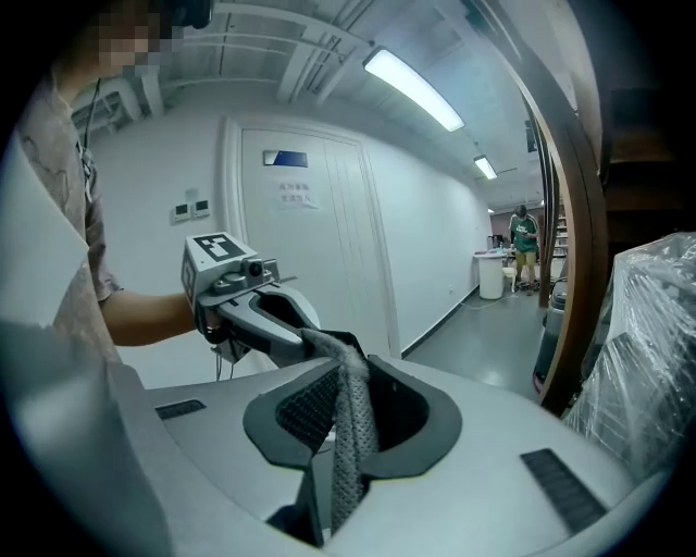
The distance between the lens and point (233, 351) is 161 millimeters.
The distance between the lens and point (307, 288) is 972 millimeters.
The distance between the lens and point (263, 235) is 823 millimeters.
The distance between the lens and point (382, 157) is 1312 millimeters.
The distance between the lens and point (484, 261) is 2303 millimeters.
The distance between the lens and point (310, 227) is 973 millimeters.
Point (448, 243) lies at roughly 2015 millimeters from the camera.
